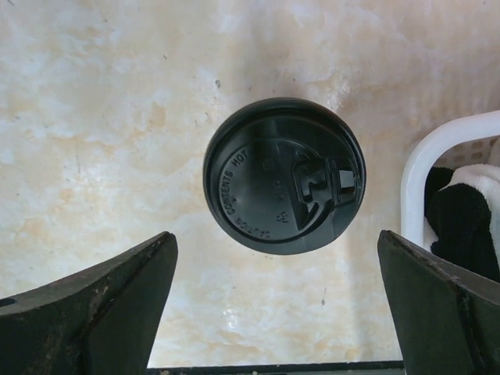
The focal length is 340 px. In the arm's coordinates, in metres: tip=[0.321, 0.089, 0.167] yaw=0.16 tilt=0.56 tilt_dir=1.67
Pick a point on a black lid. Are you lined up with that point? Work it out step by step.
Black lid: at (284, 169)
Going straight down, the gripper lands at: (275, 207)
Offset right in the image ≈ 0.004 m
Offset up in the image ≈ 0.021 m
Image right, in the arm's axes = (cos(yaw), sin(yaw)) = (cos(0.16), sin(0.16)) = (0.987, 0.159)
Image up, in the arm's axes = (-sin(yaw), cos(yaw)) = (-0.159, 0.987)
Move = offset right · image right + offset up · image up = 0.004 · (0.987, 0.159) + 0.021 · (-0.159, 0.987) = (0.001, 0.021) m
Target = tip + move = (0.321, 0.089) + (0.001, 0.021) = (0.322, 0.110) m
Distance to move = √(0.001² + 0.021²) = 0.021 m
Lined up (within 0.02 m)? 0.021 ≥ 0.02, so no
